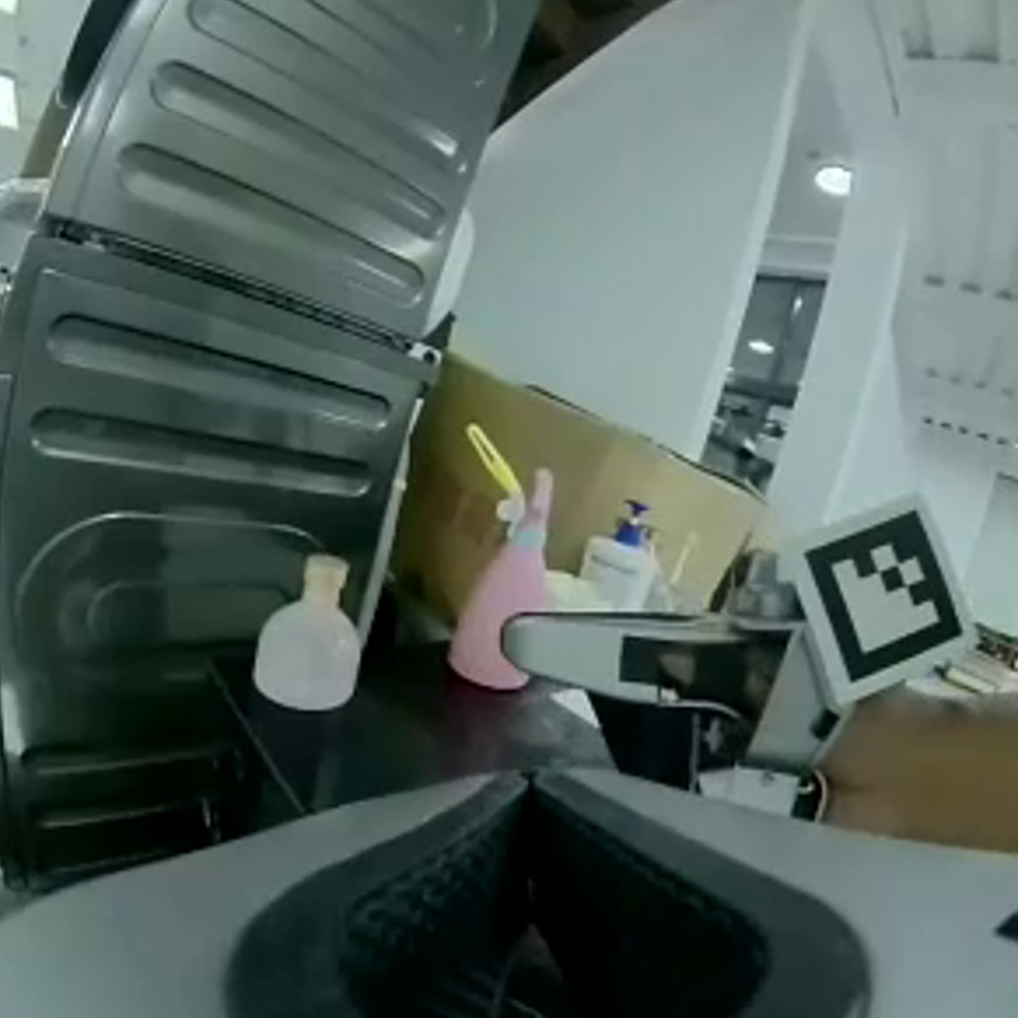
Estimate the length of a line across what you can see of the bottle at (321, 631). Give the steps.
True size ≈ 6.8 cm
Endpoints: (264, 631), (355, 631)
Size in pixels = 355 - 264 = 91 px
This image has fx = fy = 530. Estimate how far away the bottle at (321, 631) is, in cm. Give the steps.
Distance from the camera = focal length · true size / size in pixels = 530 · 6.8 / 91 = 39.6 cm
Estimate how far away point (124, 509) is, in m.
0.502
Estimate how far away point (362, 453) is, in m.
0.711
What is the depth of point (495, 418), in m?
0.922
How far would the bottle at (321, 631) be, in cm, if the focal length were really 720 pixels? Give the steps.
Distance from the camera = focal length · true size / size in pixels = 720 · 6.8 / 91 = 53.8 cm
